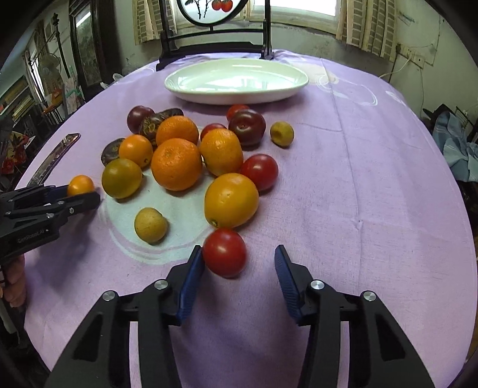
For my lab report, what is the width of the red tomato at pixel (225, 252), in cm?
Approx. 2.8 cm.
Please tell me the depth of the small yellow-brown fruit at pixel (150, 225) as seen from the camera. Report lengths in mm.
Approx. 118 mm.
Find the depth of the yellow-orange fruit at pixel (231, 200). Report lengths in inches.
Approx. 4.5 in.
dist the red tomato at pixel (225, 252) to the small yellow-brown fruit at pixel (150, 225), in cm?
Approx. 5.8 cm.
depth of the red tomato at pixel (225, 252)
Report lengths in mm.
Approx. 103 mm.
